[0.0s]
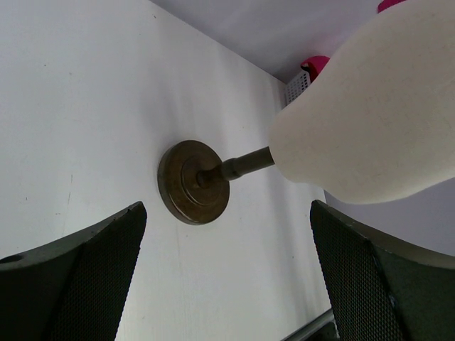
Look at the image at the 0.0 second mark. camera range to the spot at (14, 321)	6.2 centimeters
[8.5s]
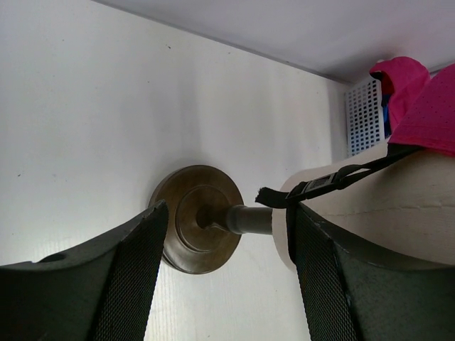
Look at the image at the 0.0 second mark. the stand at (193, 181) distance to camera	48.1 centimeters
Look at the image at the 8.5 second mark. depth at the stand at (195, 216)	37.9 centimeters
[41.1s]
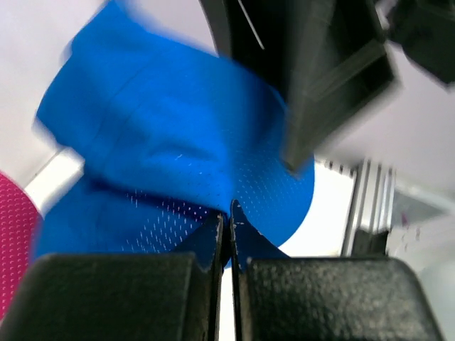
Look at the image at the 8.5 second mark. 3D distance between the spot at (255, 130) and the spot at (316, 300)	41.8 centimeters
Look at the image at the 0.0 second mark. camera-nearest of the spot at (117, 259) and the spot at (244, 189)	the spot at (117, 259)
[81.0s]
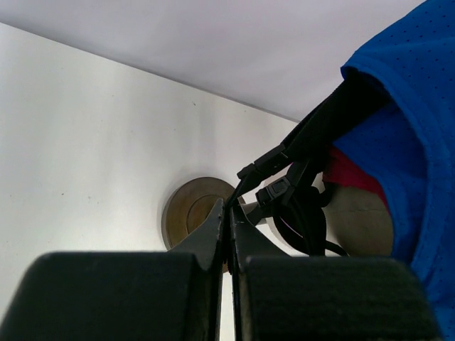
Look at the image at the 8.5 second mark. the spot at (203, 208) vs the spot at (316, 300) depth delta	28.1 centimeters
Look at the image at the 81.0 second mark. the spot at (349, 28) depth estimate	40.6 centimeters
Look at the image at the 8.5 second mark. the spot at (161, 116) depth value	39.2 centimeters
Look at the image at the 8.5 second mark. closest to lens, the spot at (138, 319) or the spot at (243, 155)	the spot at (138, 319)
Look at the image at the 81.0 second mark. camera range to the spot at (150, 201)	41.5 centimeters
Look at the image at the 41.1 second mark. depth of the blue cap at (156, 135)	13.0 centimeters
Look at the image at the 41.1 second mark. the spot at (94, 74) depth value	13.4 centimeters
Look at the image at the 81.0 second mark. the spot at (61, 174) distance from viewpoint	36.0 centimeters
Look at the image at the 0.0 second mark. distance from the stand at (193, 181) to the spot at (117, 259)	37.2 centimeters
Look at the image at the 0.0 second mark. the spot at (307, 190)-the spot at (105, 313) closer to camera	the spot at (105, 313)
